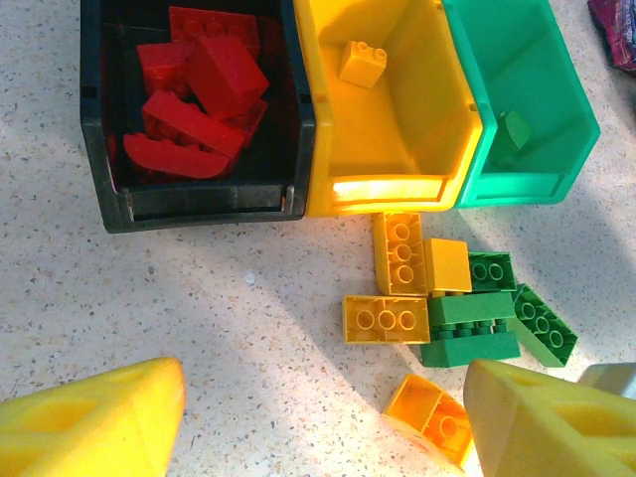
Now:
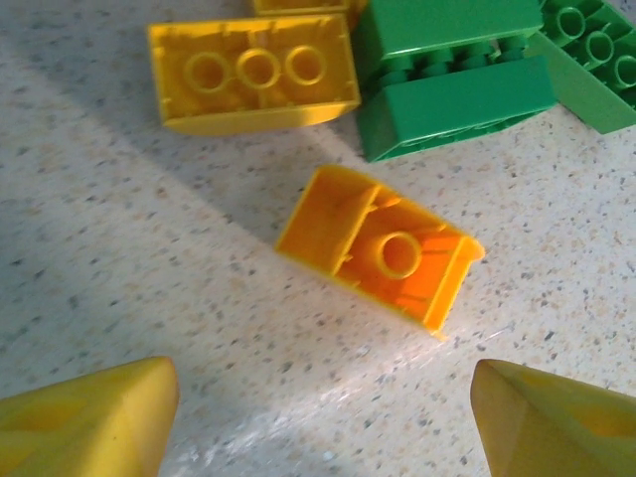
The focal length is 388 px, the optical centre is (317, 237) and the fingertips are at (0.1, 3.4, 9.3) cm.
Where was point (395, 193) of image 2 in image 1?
[449, 396]
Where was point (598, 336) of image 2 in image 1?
out of view
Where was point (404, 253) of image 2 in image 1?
[451, 427]
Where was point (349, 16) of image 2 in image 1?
[428, 299]
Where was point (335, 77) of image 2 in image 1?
[420, 328]
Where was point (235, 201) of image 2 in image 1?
[357, 379]
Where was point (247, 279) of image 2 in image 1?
[358, 425]
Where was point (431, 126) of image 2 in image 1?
[463, 361]
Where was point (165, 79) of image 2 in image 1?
[347, 320]
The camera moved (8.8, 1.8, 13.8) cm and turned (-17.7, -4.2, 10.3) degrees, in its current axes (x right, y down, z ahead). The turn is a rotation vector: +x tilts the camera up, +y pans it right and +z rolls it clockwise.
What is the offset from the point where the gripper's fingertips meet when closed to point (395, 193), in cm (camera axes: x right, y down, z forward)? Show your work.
In image 1: (449, 396)
Lens distortion: small
Without the rotation = (449, 396) rotated by (17.7, 4.2, -10.3) degrees = (487, 244)
Shift in x = 487 − 395 = 92 px
Pixels from centre = 487 − 317 = 170 px
Depth = (focal length × move right − pixels from centre × move ahead) / shift = (388 × 8.8 − 170 × 13.8) / 92 = (3414.4 − 2346) / 92 = 1068.4 / 92 = 11.6 cm
Right of the camera = (x − centre x) × depth / focal length = (395 − 317) × 11.6 / 388 = 2.3 cm
Down from the camera = (y − centre y) × depth / focal length = (193 − 237) × 11.6 / 388 = -1.3 cm
Offset = (right, down, depth) − fingertips = (2.3, -1.3, 11.6) − (0.1, 3.4, 9.3) = (2.2, -4.7, 2.3) cm
Is that point where the fingertips would close? no
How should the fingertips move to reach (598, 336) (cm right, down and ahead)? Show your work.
In image 1: out of view, so can't triangulate
Depth ≈ 17.4 cm
Right of the camera ≈ 12.8 cm
Down from the camera ≈ 4.5 cm
Offset = (right, down, depth) − fingertips = (12.8, 4.5, 17.4) − (0.1, 3.4, 9.3) = (12.7, 1.1, 8.1) cm
Is that point where the fingertips would close? no
